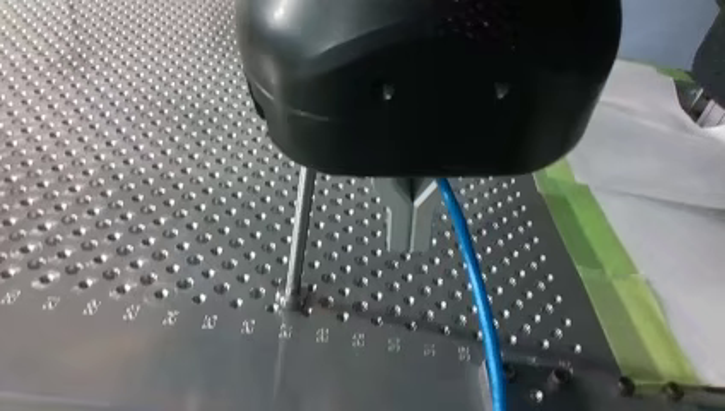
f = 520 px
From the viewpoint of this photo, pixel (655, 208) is 0.462 m away.
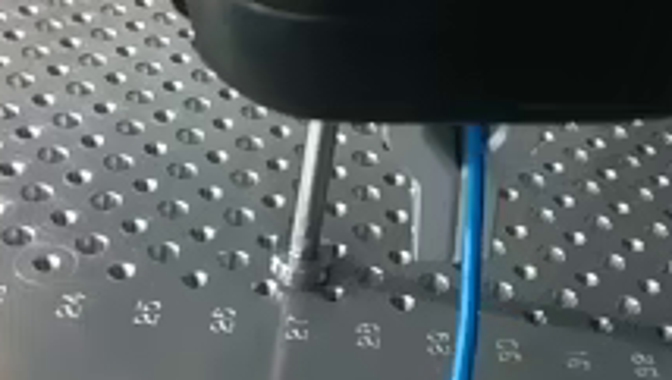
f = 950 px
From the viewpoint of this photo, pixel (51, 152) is 0.308 m away.
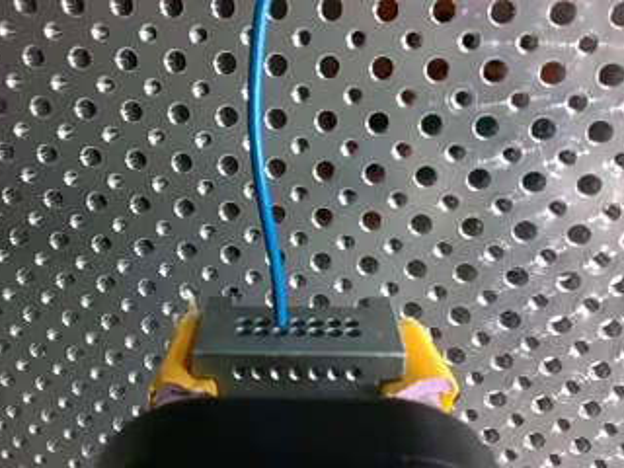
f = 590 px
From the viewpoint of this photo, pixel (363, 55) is 0.222 m away.
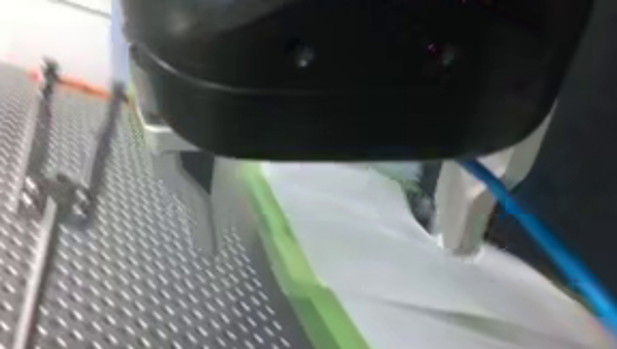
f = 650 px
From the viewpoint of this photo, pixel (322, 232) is 0.681 m away.
